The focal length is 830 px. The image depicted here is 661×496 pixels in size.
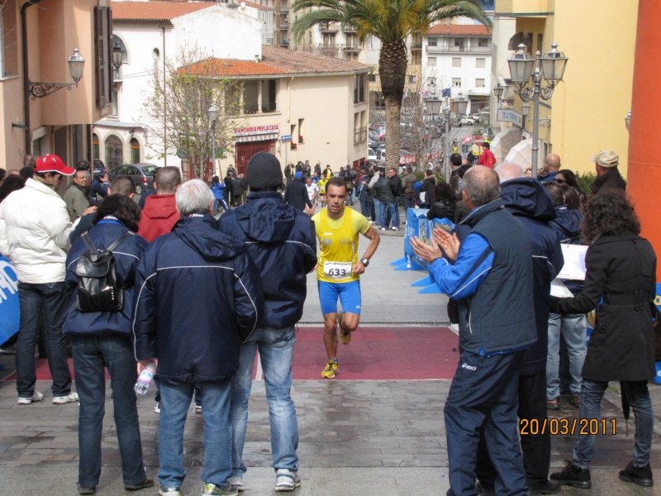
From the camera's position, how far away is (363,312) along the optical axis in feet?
36.2

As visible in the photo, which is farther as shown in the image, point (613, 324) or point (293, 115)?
point (293, 115)

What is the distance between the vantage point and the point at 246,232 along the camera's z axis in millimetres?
4758

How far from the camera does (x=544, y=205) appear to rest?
15.8ft

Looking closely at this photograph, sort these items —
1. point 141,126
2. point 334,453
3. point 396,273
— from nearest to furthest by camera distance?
point 334,453 → point 396,273 → point 141,126

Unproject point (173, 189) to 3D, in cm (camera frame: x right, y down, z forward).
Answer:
(-119, -44, 629)

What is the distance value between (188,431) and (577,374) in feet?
10.1

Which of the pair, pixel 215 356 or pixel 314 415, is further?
pixel 314 415

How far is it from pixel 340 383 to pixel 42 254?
2712 mm

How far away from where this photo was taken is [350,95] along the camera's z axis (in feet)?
190

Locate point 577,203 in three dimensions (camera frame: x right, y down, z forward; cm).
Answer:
(202, -36, 679)

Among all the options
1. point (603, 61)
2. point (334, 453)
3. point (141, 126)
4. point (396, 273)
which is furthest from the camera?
point (141, 126)

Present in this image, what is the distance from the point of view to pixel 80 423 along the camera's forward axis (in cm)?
479

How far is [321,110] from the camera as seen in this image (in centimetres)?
5562

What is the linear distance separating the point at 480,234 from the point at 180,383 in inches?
69.8

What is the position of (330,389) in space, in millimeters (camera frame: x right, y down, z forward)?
(-4, 1202, 7012)

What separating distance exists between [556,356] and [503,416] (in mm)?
2041

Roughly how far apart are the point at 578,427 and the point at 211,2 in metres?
72.0

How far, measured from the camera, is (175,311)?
4.36 metres

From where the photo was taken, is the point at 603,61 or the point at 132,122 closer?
the point at 603,61

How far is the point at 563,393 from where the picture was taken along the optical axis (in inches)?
270

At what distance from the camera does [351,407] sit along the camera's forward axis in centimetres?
644

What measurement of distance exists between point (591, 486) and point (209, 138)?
3704cm
